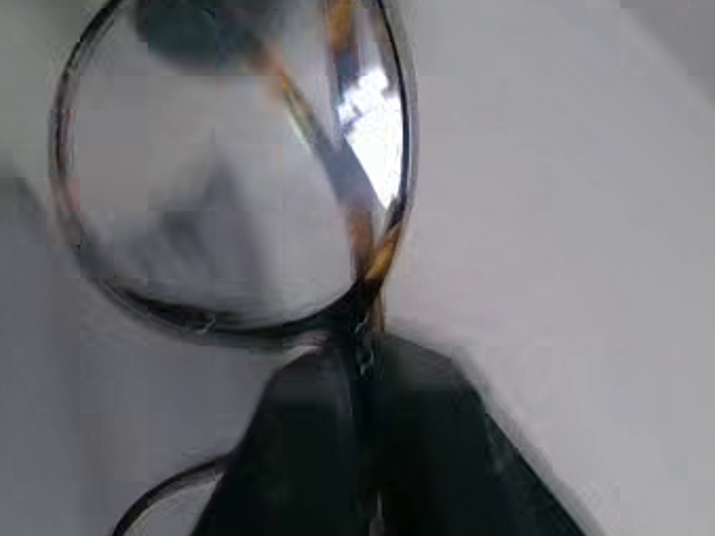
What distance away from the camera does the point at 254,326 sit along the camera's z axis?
109mm

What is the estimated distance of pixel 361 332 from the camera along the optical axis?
10.1 cm

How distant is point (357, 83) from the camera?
4.31 inches

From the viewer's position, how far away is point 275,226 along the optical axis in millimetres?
111

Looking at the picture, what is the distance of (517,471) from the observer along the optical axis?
0.231 ft

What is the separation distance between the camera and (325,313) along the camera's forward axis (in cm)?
10.6
